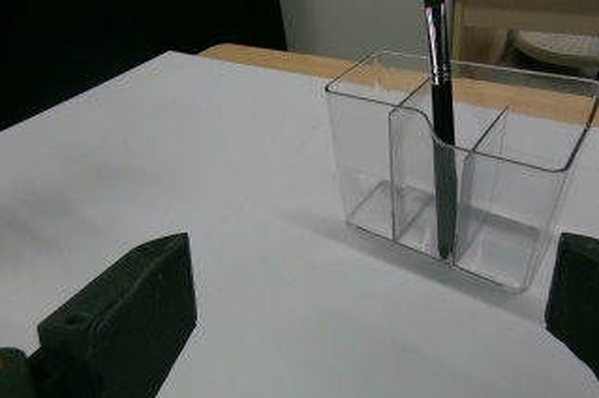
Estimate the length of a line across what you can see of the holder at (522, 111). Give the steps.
Actual size: about 12.4 cm
Opposite edges: (329, 105), (562, 189)
Size in the image = sqrt((562 - 329)^2 + (189 - 105)^2) = 248 px
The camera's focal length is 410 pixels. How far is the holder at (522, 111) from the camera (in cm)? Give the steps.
Distance from the camera = focal length * actual size / size in the image = 410 * 12.4 / 248 = 20.5 cm
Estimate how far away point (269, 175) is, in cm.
34.7
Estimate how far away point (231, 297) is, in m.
0.255
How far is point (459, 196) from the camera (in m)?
0.211
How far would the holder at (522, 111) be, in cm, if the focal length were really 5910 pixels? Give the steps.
Distance from the camera = focal length * actual size / size in the image = 5910 * 12.4 / 248 = 295.5 cm
